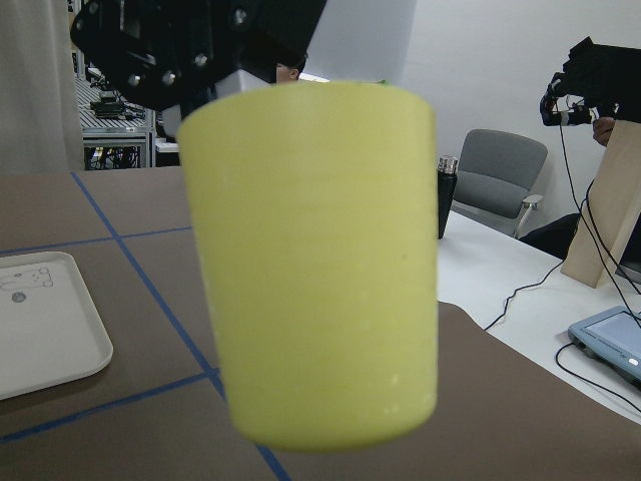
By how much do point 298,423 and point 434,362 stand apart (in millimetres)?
46

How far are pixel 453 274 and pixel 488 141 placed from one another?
1.69 metres

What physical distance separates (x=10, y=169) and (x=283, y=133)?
1.74m

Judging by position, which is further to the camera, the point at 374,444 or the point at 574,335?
the point at 574,335

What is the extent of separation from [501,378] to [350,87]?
1.903ft

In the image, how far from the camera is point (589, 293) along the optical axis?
1.11 metres

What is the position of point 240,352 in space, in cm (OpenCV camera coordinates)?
(-2.3, 3.3, 13.3)

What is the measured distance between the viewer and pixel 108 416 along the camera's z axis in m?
0.47

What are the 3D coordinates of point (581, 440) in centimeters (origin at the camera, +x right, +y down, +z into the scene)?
(29.4, 22.8, 52.2)

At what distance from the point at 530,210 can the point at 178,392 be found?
89.24 inches

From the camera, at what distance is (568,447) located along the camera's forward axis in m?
0.51

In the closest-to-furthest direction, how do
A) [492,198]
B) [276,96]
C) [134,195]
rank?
[276,96] → [134,195] → [492,198]

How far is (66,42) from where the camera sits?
4.882ft

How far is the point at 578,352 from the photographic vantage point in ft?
2.88

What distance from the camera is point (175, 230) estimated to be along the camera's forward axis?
886 millimetres

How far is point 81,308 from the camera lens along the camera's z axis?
623mm

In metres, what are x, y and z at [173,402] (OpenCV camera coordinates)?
(-0.159, 0.175, 0.496)

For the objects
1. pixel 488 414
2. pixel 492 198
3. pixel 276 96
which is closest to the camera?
pixel 276 96

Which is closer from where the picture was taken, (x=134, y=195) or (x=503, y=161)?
(x=134, y=195)

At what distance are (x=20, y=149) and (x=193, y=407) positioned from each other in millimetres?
1407

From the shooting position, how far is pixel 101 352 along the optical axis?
54.9 centimetres

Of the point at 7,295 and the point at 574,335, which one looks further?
the point at 574,335

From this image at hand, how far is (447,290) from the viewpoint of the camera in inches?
40.91
